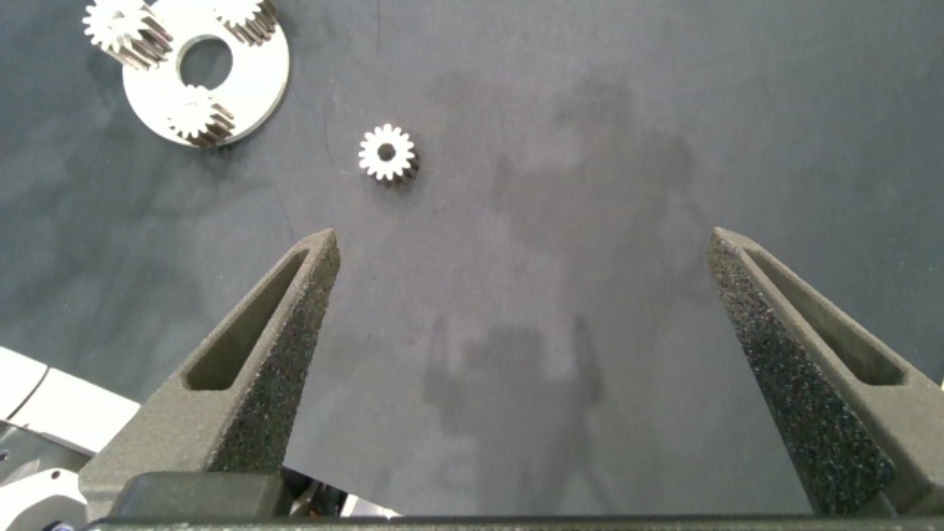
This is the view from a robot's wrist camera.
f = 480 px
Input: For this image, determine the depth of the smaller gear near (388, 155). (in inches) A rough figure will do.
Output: The camera is 15 inches from the smaller gear near (388, 155).
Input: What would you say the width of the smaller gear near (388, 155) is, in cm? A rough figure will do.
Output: Around 4 centimeters across.
